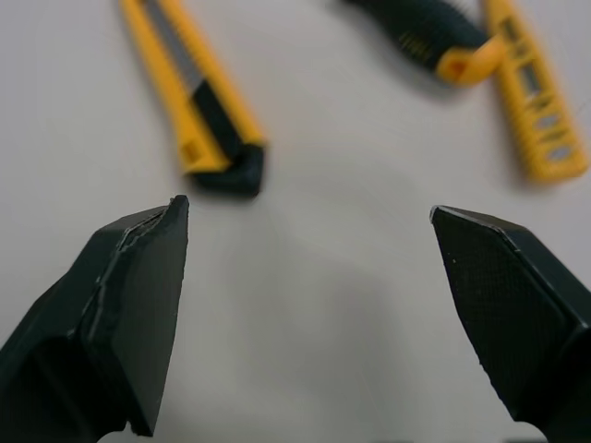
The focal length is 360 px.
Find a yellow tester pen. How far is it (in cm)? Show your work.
Pixel: (550, 145)
Edges: (503, 97), (555, 80)
Size in pixels = sqrt((555 - 503)**2 + (97 - 80)**2) = 55 px
Actual size ~ 2.2 cm
Distance = focal length * actual size / size in pixels = 360 * 2.2 / 55 = 14.4 cm
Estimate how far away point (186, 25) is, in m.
0.161
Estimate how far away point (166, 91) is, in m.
0.151
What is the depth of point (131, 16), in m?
0.168
